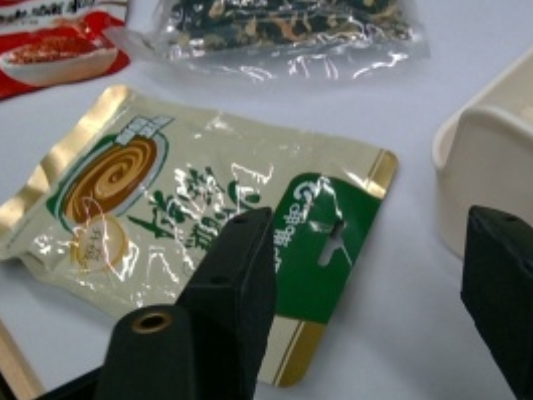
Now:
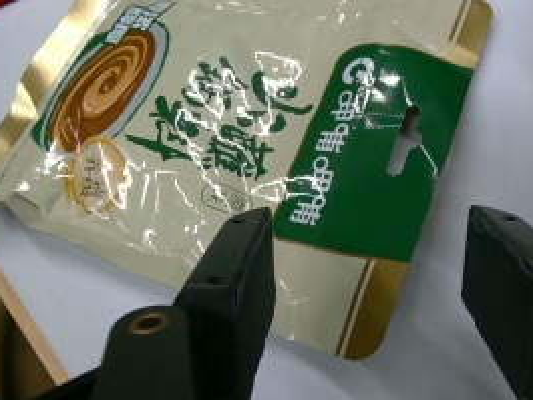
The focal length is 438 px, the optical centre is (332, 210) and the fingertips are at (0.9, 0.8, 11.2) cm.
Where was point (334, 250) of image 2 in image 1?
[279, 313]
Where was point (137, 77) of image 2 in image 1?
[141, 173]
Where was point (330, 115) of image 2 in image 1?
[283, 219]
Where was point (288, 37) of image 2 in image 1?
[257, 157]
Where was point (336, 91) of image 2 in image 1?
[288, 202]
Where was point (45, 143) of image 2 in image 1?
[59, 215]
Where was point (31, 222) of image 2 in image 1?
[38, 275]
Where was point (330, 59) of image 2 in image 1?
[286, 178]
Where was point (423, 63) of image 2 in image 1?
[349, 191]
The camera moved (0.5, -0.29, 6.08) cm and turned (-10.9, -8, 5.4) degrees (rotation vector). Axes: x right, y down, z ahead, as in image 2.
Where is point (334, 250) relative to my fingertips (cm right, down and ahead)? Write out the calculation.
Match in image 1: (279, 313)
Lens distortion: small
Corrected for the turn = (279, 313) rotated by (10.9, 8, -5.4) degrees = (347, 229)
Disparity in y = 229 − 250 = -21 px
Pixels from centre = 229 − 210 = 19 px
Depth = (focal length × move down − pixels from centre × move ahead) / disparity = (438 × (-0.29) − 19 × 6.08) / (-21) = (-127.02 − 115.52) / (-21) = -242.54 / (-21) = 11.5 cm
Right of the camera = (x − centre x) × depth / focal length = (334 − 332) × 11.5 / 438 = 0.1 cm
Down from the camera = (y − centre y) × depth / focal length = (250 − 210) × 11.5 / 438 = 1.1 cm
Offset = (right, down, depth) − fingertips = (0.1, 1.1, 11.5) − (0.9, 0.8, 11.2) = (-0.8, 0.3, 0.3) cm
Between the fingers? yes
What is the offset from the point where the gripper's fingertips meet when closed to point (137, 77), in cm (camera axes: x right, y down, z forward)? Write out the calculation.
Match in image 1: (141, 173)
Lens distortion: small
Corrected for the turn = (141, 173) rotated by (10.9, 8, -5.4) degrees = (199, 106)
Disparity in x = 199 − 137 = 62 px
Pixels from centre = 199 − 332 = -133 px
Depth = (focal length × move right − pixels from centre × move ahead) / disparity = (438 × 0.5 − (-133) × 6.08) / 62 = (219 − (-808.64)) / 62 = 1027.64 / 62 = 16.6 cm
Right of the camera = (x − centre x) × depth / focal length = (137 − 332) × 16.6 / 438 = -7.4 cm
Down from the camera = (y − centre y) × depth / focal length = (77 − 210) × 16.6 / 438 = -5.0 cm
Offset = (right, down, depth) − fingertips = (-7.4, -5.0, 16.6) − (0.9, 0.8, 11.2) = (-8.3, -5.8, 5.4) cm
Between the fingers? no
